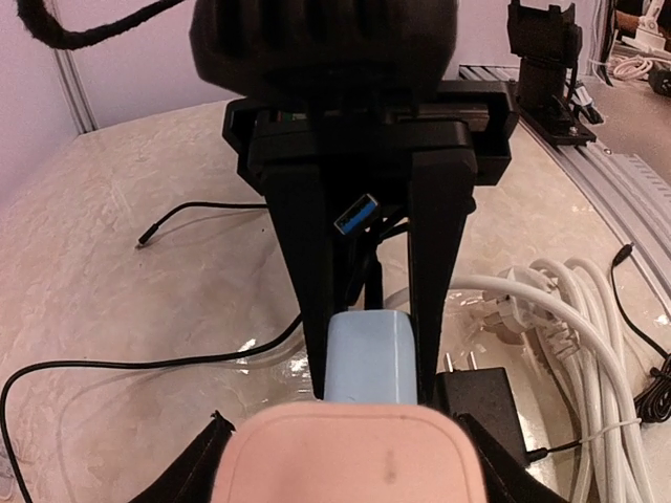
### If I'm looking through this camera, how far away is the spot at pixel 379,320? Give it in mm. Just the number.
105

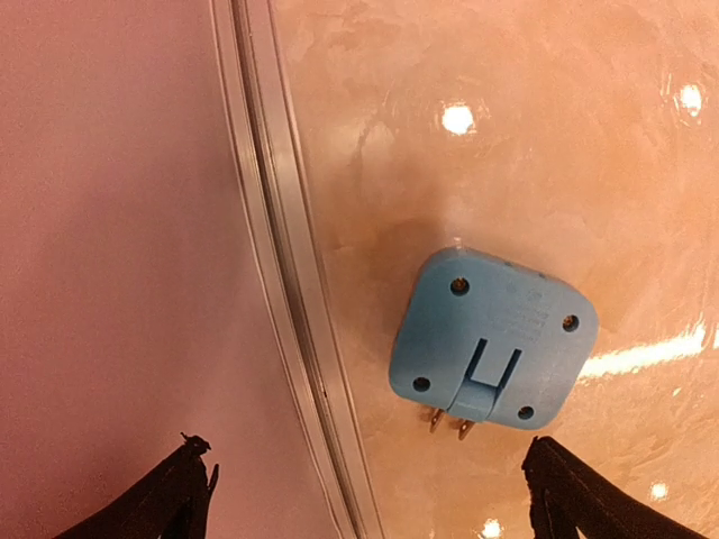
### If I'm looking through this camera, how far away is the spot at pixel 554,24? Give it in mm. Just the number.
106

